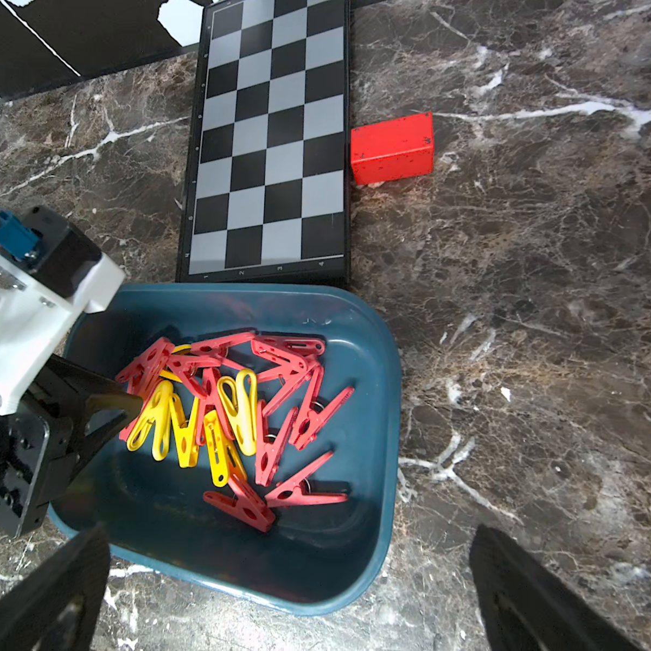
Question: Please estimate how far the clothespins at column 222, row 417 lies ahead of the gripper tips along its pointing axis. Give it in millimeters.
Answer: 162 mm.

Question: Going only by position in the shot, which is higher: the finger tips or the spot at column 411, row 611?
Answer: The finger tips.

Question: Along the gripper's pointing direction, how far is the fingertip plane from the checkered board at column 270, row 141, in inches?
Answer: 10.8 in.

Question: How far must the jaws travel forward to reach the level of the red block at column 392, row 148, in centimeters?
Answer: 23.2 cm.

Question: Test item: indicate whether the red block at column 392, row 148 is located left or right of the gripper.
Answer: Right.

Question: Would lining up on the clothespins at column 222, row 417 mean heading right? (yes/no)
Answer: No.

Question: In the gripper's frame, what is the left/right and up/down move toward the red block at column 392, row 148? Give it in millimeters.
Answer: Right: 75 mm, up: 82 mm.

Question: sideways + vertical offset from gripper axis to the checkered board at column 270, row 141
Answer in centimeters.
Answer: Left: 1.6 cm, up: 8.6 cm.

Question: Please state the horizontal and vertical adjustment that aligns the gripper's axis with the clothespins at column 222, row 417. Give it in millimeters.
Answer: Left: 51 mm, down: 91 mm.

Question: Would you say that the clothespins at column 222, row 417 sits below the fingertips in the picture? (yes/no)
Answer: No.

